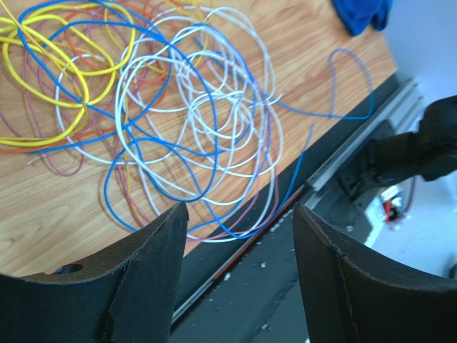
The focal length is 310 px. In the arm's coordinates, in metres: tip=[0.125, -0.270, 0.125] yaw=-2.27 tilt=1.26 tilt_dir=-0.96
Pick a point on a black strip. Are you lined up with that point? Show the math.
Black strip: at (206, 258)
Spot straight below the gripper: (146, 232)
Offset right in the image ≈ 0.059 m
Offset up in the image ≈ -0.019 m
Image right, in the arm's axes = (cos(yaw), sin(yaw)) = (cos(-2.27), sin(-2.27)) = (-0.644, -0.765)
Image up, in the arm's axes = (-sin(yaw), cos(yaw)) = (0.765, -0.644)
Move = offset right · image right + offset up · image up = 0.059 · (-0.644, -0.765) + (-0.019) · (0.765, -0.644) = (-0.053, -0.033) m
Goal = tip + move = (0.125, -0.270) + (-0.053, -0.033) = (0.072, -0.303) m
Length of the move = √((-0.053)² + (-0.033)²) = 0.062 m
Lined up (within 0.02 m)? 0.062 ≥ 0.02, so no
